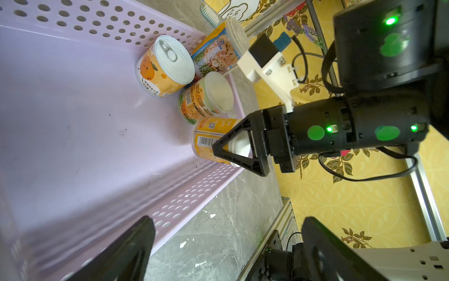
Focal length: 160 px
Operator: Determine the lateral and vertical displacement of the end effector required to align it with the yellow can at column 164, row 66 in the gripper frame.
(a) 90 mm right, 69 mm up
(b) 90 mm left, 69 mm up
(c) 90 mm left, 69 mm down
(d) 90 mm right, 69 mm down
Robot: b
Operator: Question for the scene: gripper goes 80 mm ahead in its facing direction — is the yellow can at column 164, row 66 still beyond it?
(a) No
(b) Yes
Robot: b
